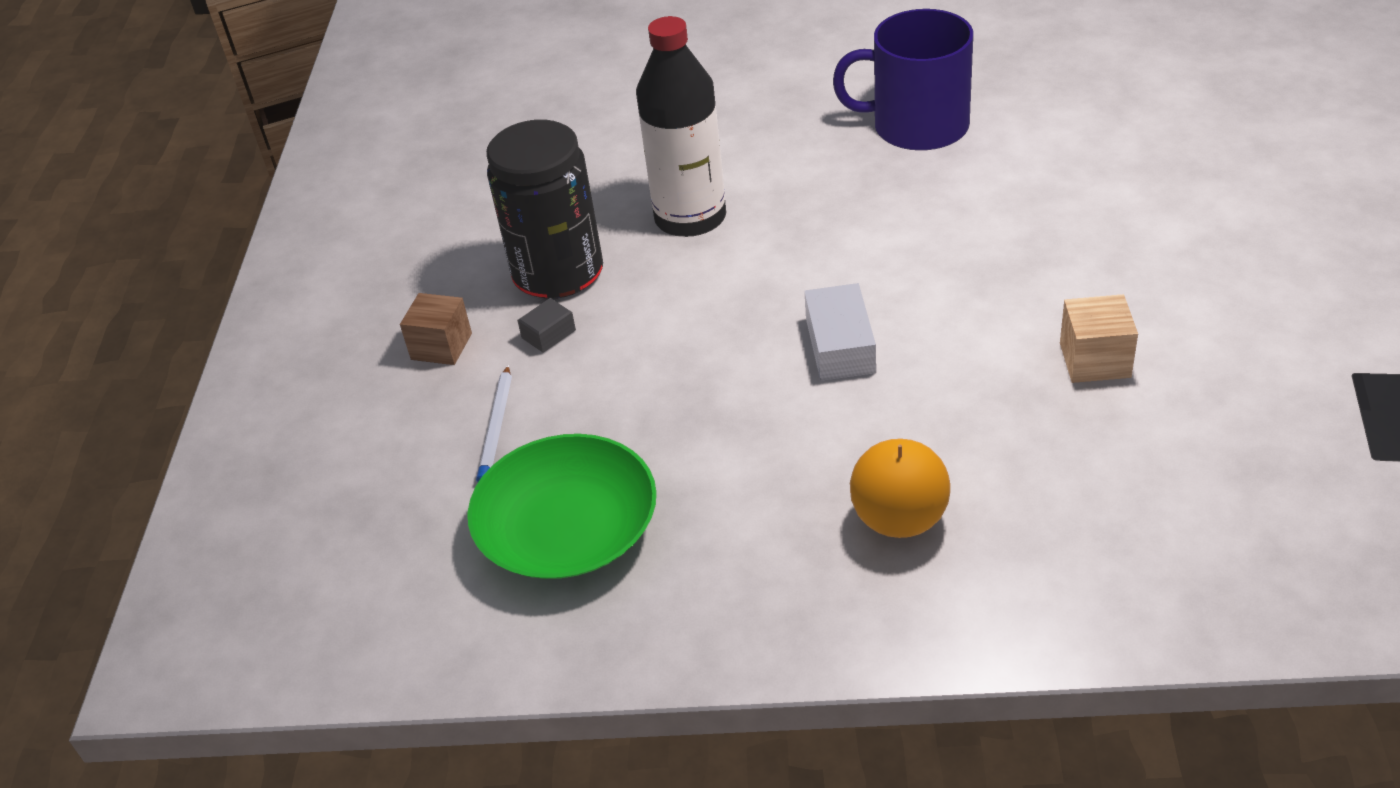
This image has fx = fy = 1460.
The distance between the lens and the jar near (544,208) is 113.5 cm.
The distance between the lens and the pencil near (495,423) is 109.4 cm.
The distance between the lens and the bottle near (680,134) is 117.6 cm.
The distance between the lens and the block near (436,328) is 113.4 cm.
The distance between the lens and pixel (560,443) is 105.5 cm.
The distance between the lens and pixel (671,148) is 118.6 cm.
